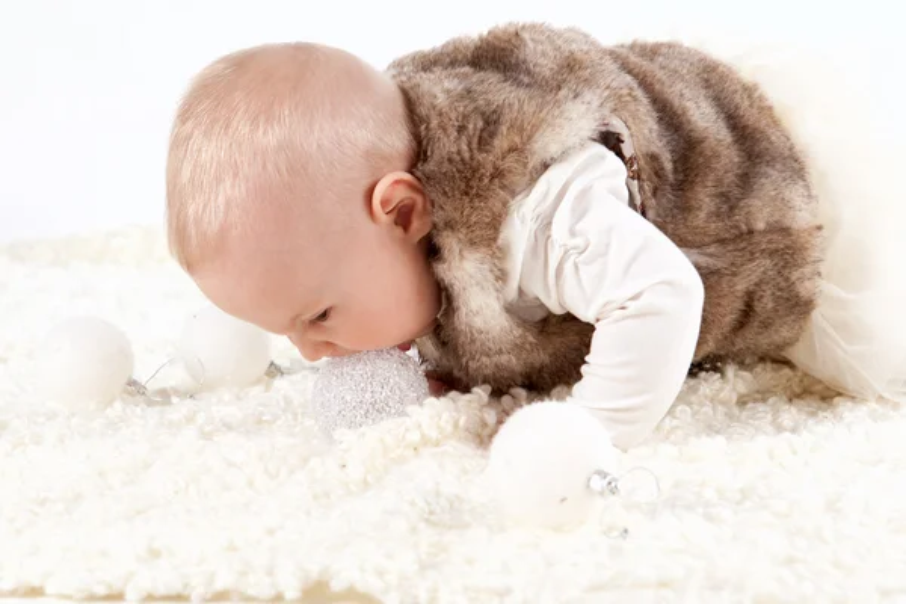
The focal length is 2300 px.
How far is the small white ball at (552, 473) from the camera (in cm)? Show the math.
Opposite edges: (487, 465), (617, 465)
Actual size ≈ 6.1 cm
Size in the image = 617 - 487 = 130 px
Distance = focal length * actual size / size in the image = 2300 * 6.1 / 130 = 107.9 cm
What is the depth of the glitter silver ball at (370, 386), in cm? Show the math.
Opposite edges: (311, 405), (427, 380)
Actual size ≈ 6.4 cm
Size in the image = sqrt((427 - 311)^2 + (405 - 380)^2) = 119 px
Distance = focal length * actual size / size in the image = 2300 * 6.4 / 119 = 123.7 cm
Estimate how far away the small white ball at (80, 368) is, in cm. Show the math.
Opposite edges: (38, 362), (133, 362)
Actual size ≈ 5.5 cm
Size in the image = 133 - 38 = 95 px
Distance = focal length * actual size / size in the image = 2300 * 5.5 / 95 = 133.2 cm
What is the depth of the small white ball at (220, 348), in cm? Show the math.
Opposite edges: (180, 348), (270, 348)
Actual size ≈ 5.4 cm
Size in the image = 270 - 180 = 90 px
Distance = focal length * actual size / size in the image = 2300 * 5.4 / 90 = 138.0 cm
